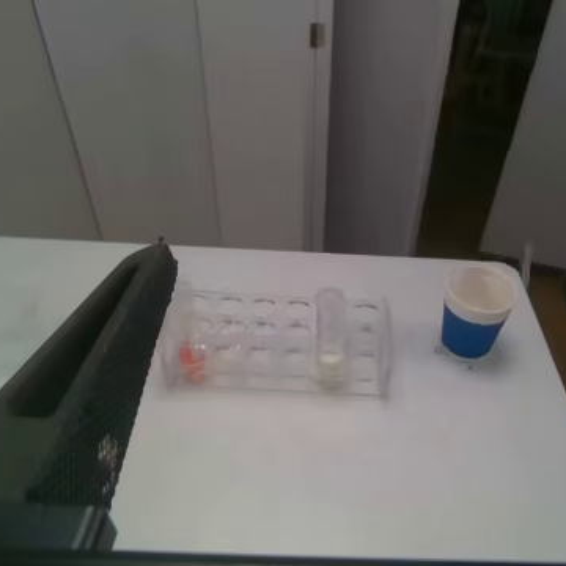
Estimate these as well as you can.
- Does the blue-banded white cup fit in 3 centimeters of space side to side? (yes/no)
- No.
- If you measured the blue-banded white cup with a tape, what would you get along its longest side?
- 10.2 centimeters, roughly.
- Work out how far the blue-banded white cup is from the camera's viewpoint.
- It's 55.1 centimeters away.
